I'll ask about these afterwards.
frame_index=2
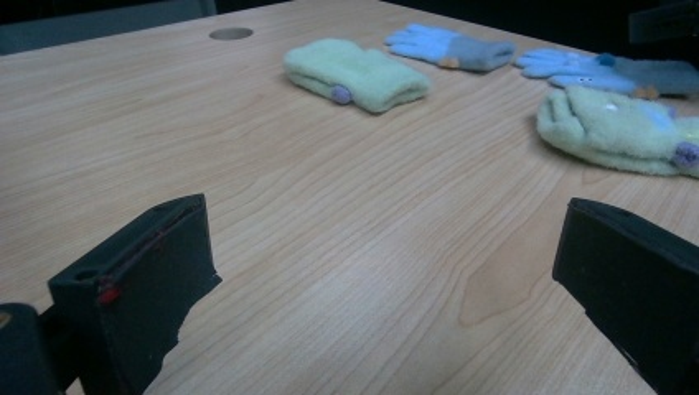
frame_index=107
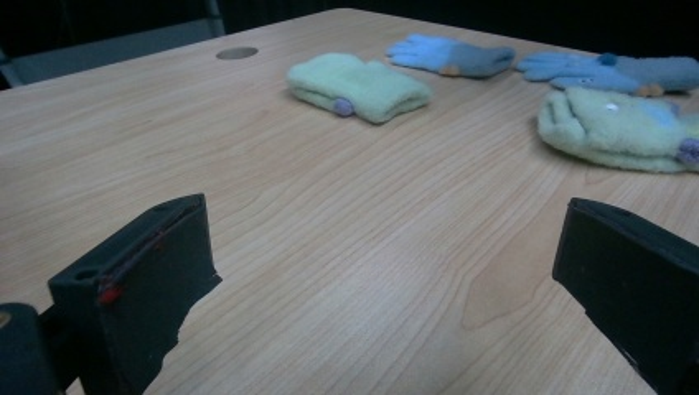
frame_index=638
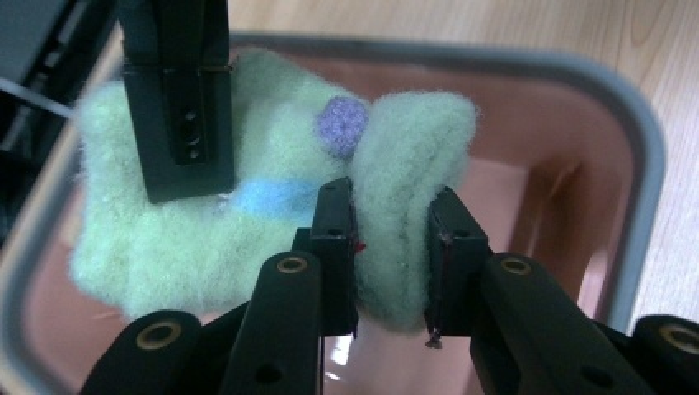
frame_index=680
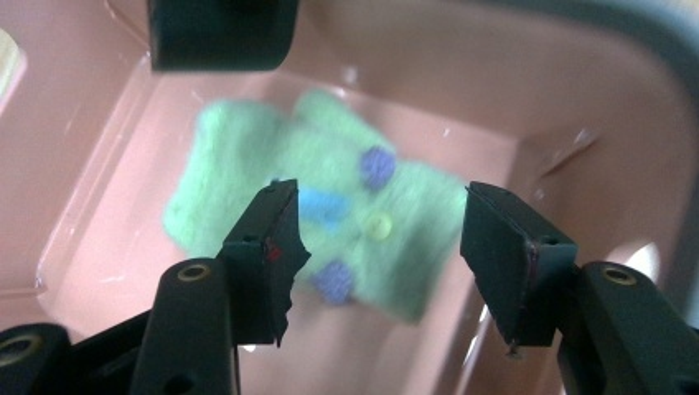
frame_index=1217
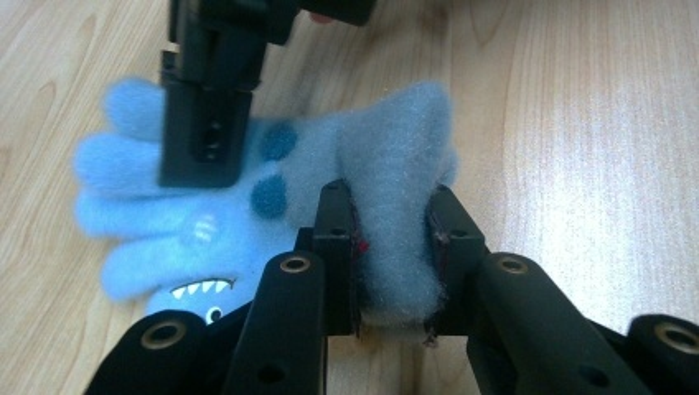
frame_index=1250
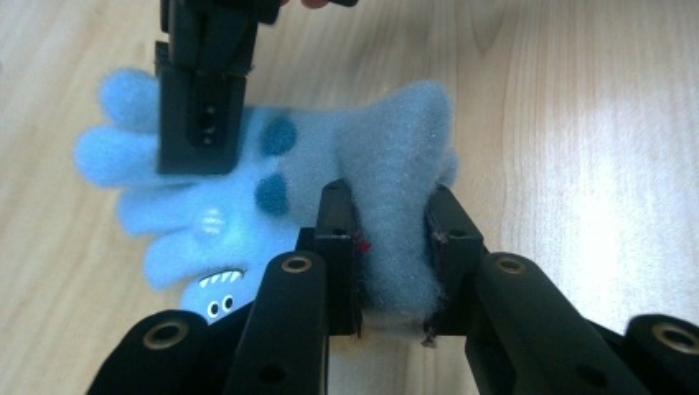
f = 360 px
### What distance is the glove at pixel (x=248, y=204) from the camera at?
0.10m

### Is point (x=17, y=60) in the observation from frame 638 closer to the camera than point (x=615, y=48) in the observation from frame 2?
no

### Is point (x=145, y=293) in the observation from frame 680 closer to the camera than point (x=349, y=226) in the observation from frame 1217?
no

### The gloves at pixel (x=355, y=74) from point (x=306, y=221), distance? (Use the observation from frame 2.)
0.15m

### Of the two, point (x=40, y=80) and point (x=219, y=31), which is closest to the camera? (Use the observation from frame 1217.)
point (x=219, y=31)

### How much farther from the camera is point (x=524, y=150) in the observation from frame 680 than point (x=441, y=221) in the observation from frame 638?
0.09m

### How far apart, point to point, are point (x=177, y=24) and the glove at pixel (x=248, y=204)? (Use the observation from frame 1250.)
0.05m

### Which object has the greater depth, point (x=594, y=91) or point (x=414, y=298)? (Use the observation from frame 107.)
point (x=594, y=91)

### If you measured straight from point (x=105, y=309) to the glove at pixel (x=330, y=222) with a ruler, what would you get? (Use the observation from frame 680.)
0.14m

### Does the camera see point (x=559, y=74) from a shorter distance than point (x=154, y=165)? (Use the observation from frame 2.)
no

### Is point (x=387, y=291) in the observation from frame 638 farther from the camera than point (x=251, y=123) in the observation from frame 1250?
no

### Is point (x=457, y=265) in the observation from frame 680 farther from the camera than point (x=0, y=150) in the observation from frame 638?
no

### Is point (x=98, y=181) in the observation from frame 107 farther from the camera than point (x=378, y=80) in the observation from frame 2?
no

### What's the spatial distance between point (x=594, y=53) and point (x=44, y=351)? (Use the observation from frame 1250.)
0.29m

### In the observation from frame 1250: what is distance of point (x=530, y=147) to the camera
0.15m

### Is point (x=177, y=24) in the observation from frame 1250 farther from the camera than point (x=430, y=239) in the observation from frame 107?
no

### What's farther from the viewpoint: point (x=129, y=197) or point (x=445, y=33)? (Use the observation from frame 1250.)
point (x=445, y=33)

